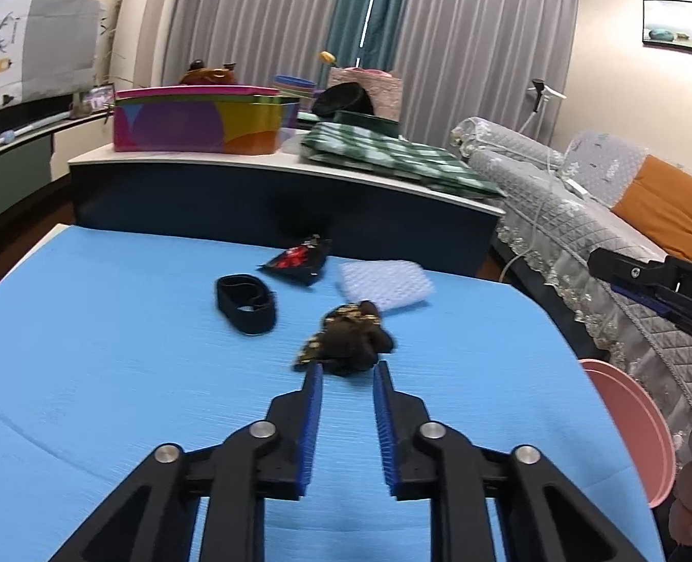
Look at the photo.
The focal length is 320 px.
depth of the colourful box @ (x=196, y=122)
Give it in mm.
~312 mm.
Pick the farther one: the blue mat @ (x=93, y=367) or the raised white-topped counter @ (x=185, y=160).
The raised white-topped counter.
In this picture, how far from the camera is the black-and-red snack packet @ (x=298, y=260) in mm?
~316 mm.
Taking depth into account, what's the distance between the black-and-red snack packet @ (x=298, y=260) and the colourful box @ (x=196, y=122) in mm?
~215 mm.
